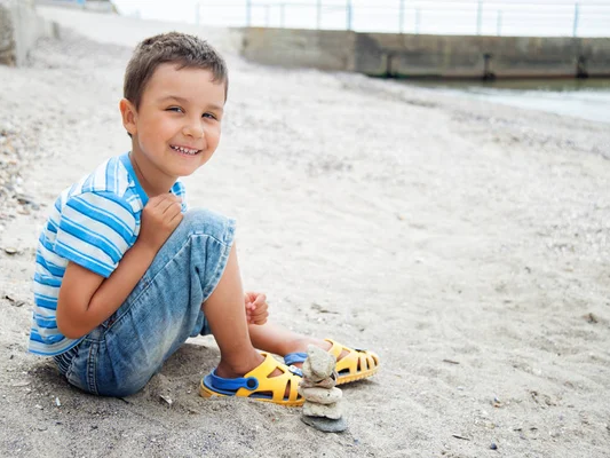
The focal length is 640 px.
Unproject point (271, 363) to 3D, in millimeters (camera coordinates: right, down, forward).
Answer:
(-116, 470, 2225)

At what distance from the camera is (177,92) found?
1901mm

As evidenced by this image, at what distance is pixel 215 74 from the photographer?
1961 mm

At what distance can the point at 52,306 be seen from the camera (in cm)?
187

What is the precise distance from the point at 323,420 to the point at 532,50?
926 inches

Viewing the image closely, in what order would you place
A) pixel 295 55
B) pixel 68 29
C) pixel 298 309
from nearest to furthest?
pixel 298 309, pixel 68 29, pixel 295 55

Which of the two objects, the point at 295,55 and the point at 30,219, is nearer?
the point at 30,219

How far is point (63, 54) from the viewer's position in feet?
34.7

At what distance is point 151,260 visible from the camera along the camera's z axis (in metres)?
1.81

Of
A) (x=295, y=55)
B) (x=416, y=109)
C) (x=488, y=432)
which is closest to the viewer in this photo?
(x=488, y=432)

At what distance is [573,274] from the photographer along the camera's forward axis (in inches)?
154

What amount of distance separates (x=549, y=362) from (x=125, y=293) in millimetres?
1980

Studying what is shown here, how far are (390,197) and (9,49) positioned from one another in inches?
202

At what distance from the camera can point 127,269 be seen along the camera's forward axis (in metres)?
1.77

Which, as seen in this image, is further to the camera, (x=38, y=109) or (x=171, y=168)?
(x=38, y=109)

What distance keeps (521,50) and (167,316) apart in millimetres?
23494

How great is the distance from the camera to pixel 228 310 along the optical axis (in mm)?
2002

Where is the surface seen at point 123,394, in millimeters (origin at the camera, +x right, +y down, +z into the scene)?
(-573, 520, 1997)

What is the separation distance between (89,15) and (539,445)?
1998 cm

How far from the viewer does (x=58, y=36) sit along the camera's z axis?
1283 cm

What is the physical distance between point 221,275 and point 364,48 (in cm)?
1948

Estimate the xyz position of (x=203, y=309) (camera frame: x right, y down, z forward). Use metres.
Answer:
(-0.32, 0.25, 2.01)

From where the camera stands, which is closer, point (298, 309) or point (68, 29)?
point (298, 309)
